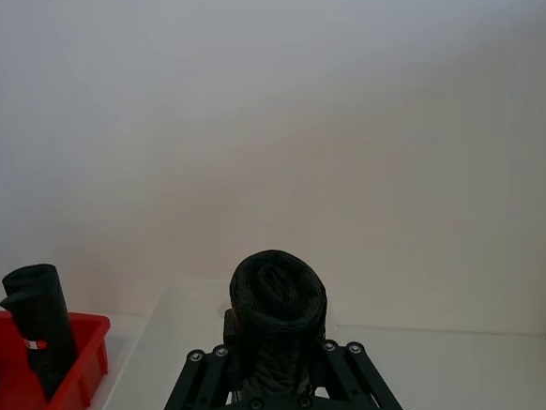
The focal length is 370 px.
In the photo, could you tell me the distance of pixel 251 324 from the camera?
0.451 ft

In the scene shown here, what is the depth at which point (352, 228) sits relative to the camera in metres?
0.490

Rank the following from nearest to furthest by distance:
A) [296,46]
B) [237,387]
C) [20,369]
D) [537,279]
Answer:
[237,387]
[296,46]
[20,369]
[537,279]

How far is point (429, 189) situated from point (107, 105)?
1.342 feet

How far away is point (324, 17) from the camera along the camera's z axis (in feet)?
1.304

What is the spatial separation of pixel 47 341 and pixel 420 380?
43.0 centimetres

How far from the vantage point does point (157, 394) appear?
0.398 meters

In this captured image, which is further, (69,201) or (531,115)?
(69,201)

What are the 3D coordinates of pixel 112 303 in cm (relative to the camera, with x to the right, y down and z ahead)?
(-24.5, 15.0, 55.3)

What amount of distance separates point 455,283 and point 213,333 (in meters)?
0.337

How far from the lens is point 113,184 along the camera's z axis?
1.575ft

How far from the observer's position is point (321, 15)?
1.302 feet

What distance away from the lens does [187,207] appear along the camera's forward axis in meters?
0.488

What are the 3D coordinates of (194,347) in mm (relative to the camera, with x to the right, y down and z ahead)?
(-100, 182, 468)

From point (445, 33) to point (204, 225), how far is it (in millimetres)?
363

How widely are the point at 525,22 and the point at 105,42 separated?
0.457 m

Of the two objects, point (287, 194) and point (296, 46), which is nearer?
point (296, 46)

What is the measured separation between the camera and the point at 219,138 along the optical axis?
1.482ft

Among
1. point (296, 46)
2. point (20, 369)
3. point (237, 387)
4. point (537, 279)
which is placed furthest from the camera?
point (537, 279)

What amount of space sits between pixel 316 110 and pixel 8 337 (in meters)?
0.467

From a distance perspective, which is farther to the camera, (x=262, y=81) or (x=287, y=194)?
(x=287, y=194)

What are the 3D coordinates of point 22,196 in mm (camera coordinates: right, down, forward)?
(-340, -11, 490)

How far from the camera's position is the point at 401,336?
53.1 cm
